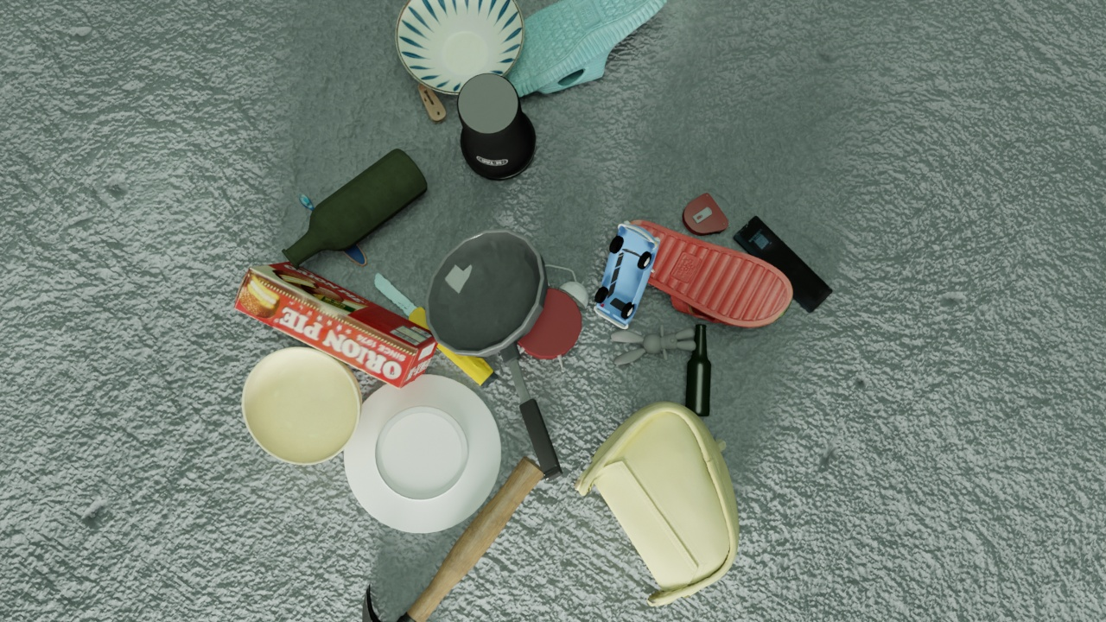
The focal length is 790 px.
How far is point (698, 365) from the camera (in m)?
1.048
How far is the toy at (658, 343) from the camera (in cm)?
106.2
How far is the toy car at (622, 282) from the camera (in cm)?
103.4
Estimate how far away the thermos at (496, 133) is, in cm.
101.6
